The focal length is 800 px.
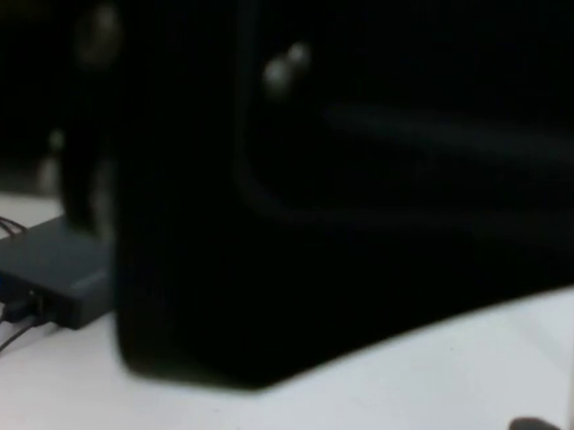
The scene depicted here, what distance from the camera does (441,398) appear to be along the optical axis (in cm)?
59.7

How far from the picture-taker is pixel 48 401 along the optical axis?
0.512 meters

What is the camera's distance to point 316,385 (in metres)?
0.583

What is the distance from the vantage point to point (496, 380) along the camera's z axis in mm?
637

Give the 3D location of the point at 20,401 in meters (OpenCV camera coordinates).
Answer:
(-0.166, 0.117, 0.507)

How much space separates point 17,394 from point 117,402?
61mm

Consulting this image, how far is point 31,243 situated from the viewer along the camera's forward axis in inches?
25.12

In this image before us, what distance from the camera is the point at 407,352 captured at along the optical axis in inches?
25.82

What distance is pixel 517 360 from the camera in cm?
67.6

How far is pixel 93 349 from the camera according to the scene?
0.576 m

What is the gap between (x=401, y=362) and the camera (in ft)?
2.090

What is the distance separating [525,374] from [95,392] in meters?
0.346

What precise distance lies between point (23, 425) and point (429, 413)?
0.276 meters

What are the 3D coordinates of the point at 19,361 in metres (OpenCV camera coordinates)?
(-0.180, 0.099, 0.546)

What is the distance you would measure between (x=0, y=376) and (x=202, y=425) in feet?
0.445

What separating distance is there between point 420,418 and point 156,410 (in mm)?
187

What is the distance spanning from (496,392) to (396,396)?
8.8 centimetres

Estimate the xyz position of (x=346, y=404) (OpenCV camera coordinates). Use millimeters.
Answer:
(42, 136, 567)
